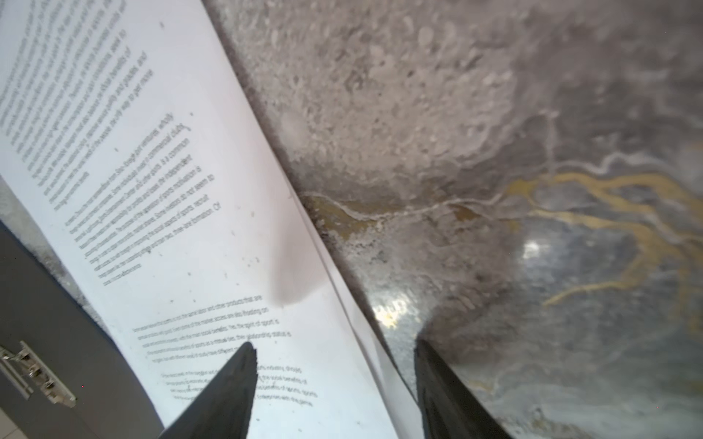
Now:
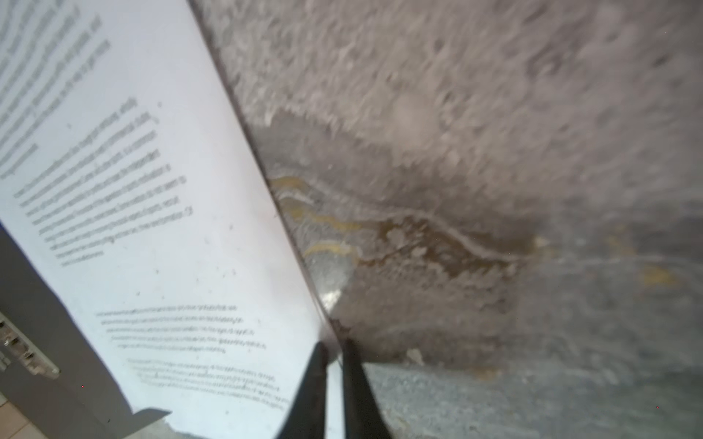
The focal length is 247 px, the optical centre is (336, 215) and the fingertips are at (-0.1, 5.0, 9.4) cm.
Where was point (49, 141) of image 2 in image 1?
[98, 166]
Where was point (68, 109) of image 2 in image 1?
[116, 135]
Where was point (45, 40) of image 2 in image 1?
[102, 80]
